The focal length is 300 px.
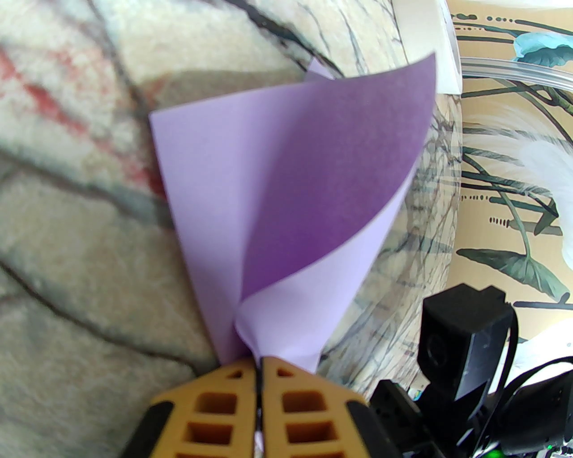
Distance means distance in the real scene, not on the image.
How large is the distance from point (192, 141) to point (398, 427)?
6.74 inches

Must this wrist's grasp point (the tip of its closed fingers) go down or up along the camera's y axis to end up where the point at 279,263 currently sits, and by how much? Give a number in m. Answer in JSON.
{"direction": "up", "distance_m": 0.034}

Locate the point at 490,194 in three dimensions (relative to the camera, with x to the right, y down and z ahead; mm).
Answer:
(516, -58, 507)

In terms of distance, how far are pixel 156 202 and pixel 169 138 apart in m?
0.014

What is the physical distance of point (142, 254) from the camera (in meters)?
0.062

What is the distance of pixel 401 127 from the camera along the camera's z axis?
78mm

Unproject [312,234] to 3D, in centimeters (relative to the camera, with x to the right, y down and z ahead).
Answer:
(1.5, 0.4, 8.2)

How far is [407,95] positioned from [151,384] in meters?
0.111

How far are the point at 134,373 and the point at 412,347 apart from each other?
0.414 meters

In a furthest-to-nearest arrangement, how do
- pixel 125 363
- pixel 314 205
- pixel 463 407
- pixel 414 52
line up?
pixel 414 52
pixel 463 407
pixel 314 205
pixel 125 363

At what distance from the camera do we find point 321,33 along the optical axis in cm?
9.6

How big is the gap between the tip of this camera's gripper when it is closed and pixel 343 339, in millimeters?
80

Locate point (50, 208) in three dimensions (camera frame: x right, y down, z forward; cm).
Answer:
(-3.9, -0.2, 4.5)

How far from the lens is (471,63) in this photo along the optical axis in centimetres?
46.0

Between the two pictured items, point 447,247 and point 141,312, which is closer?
point 141,312

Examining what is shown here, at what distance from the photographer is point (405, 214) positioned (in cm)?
19.5

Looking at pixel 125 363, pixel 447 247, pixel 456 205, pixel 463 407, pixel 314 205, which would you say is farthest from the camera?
pixel 456 205

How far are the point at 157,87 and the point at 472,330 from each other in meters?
0.132

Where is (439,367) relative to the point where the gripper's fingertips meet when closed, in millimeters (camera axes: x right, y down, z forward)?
(90, 23, 14)

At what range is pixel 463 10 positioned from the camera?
11.48 inches

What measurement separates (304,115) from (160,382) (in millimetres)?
82

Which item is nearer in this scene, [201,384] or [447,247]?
[201,384]

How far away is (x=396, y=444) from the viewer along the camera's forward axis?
0.345 feet

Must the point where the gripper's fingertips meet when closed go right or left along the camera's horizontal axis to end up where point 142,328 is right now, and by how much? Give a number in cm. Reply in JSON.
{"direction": "left", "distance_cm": 2.3}

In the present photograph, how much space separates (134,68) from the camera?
52 millimetres

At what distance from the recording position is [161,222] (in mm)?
64

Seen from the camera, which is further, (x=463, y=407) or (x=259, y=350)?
(x=463, y=407)
